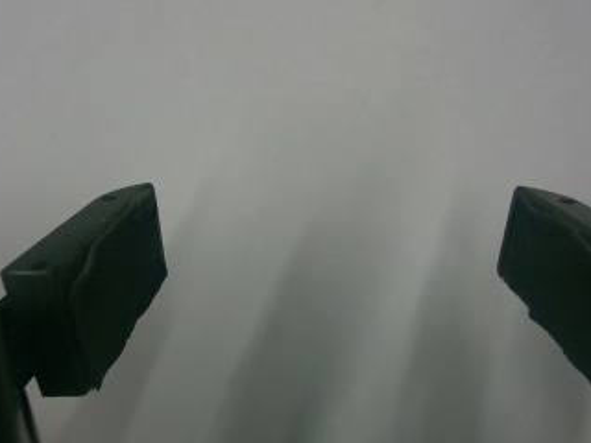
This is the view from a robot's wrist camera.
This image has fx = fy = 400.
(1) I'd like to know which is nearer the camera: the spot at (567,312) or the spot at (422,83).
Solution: the spot at (567,312)
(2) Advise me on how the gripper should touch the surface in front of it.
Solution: Approach slowly and press lightly.
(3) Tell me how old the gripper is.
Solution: I can't tell the gripper's age from a photo.
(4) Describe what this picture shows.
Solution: Two dark gripper fingers reach in from the left and right edges in front of a plain, pale grey surface with soft shadows across it.
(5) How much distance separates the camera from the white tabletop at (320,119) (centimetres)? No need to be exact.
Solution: 16 centimetres
